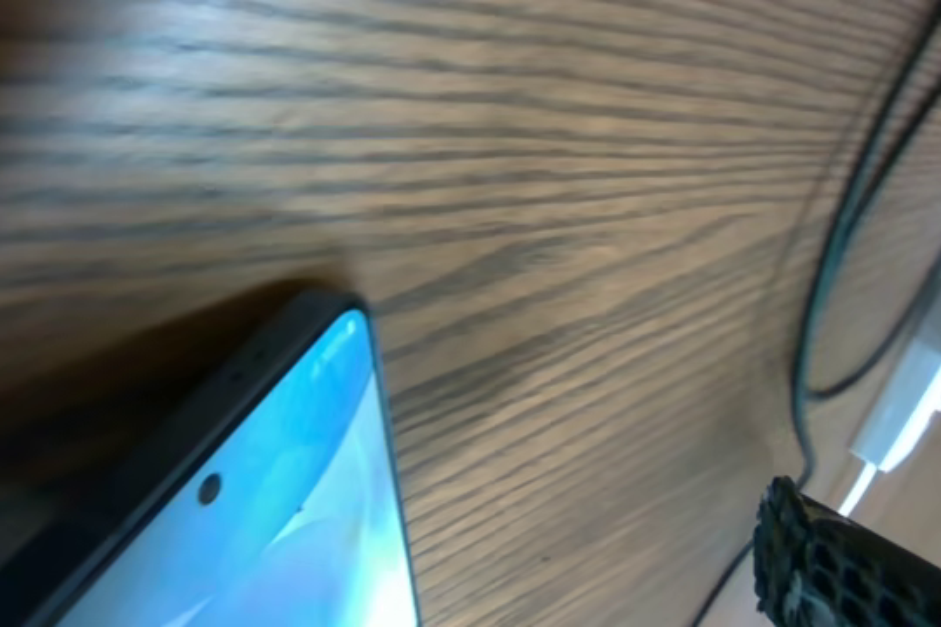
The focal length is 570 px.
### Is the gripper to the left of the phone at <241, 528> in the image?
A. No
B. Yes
A.

